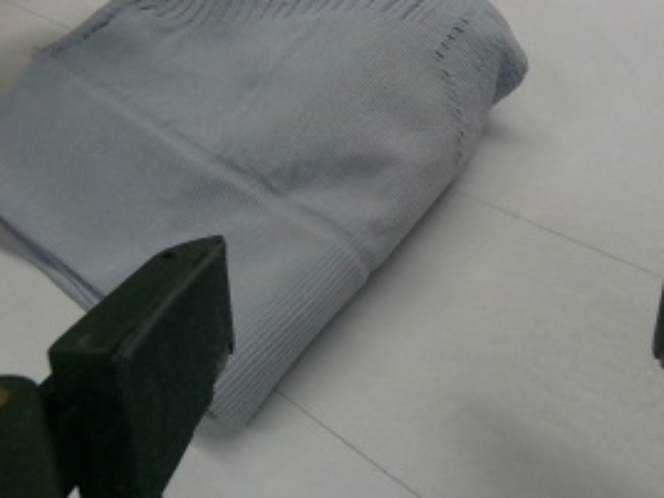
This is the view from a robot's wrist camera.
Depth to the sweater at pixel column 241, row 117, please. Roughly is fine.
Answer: 18 centimeters
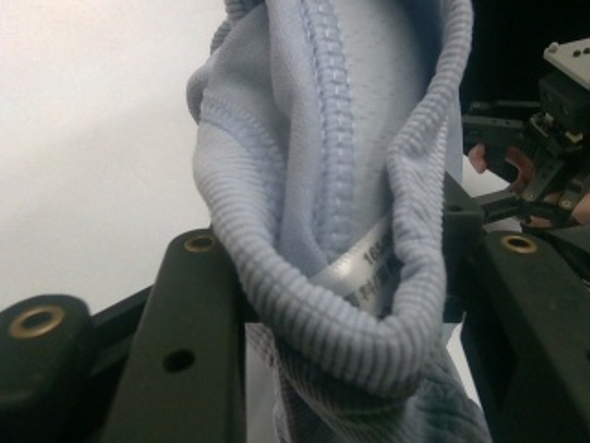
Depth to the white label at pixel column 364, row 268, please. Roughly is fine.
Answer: 7 centimeters
